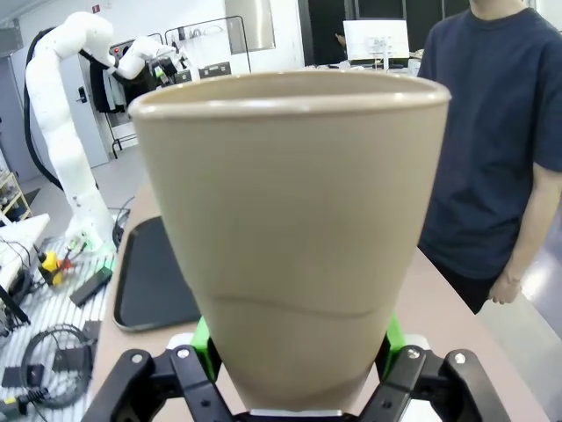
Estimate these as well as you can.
Out of the spot at column 465, row 104 and the spot at column 452, row 338, closest to the camera is the spot at column 452, row 338.
Out of the spot at column 121, row 15 and the spot at column 348, row 379, closest to the camera is the spot at column 348, row 379.
Out of the spot at column 67, row 349 and the spot at column 94, row 234, closest to the camera is the spot at column 67, row 349.
The distance between the lens and the spot at column 230, row 37 is 362 cm.
From the spot at column 452, row 338 to the spot at column 465, row 104 it is 45 cm.
